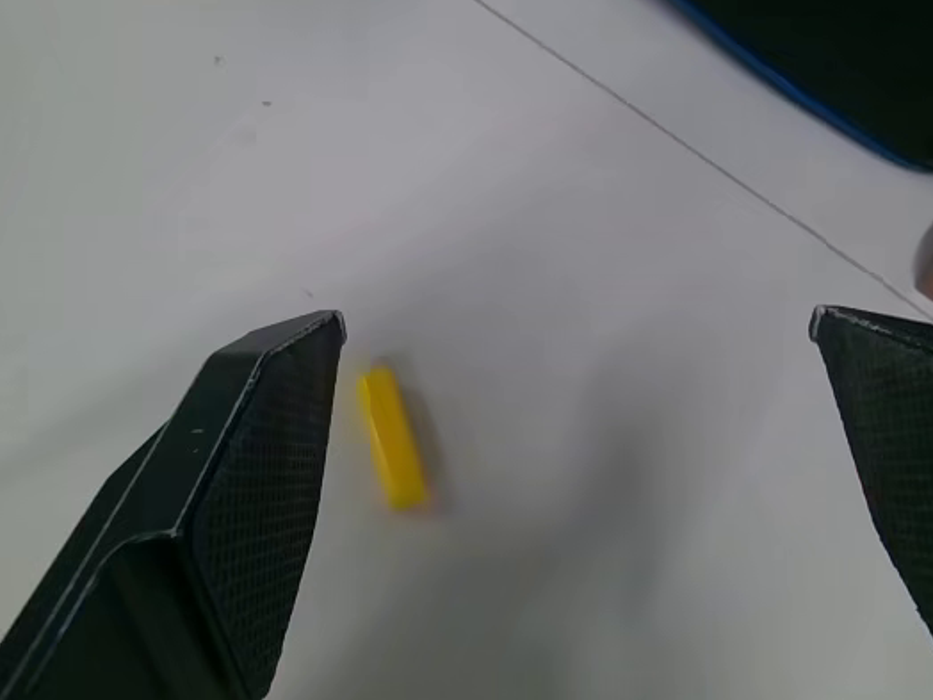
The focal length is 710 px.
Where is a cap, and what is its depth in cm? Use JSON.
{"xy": [389, 437], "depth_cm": 17.2}
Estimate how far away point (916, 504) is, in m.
0.079
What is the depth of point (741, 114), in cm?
31.3
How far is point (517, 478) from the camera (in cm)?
17.9
